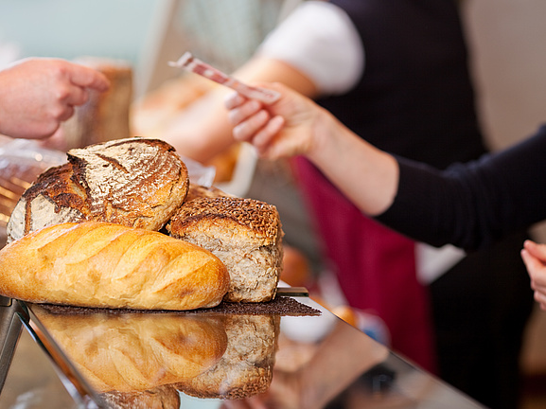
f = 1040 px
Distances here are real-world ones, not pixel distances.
I want to know how far the point at (44, 274) is from the point at (417, 199). A rough figure will do.
Answer: ~0.8 m
From the point at (297, 113), how far is the round sourdough loaf at (105, 188)? A rough figure will do.
Answer: ~0.5 m
The point at (417, 199) vs the baguette at (109, 269), which is nearer the lens?
Answer: the baguette at (109, 269)
Compute the depth of the round sourdough loaf at (105, 188) in camera coordinates. A rough figure will do.
Answer: ~1.4 m
Depth ordering question: the point at (297, 113) in front of the point at (44, 274) relative to the camera?
Answer: no
Range to the point at (125, 199)? A rough figure will do.
Answer: ~1.3 m
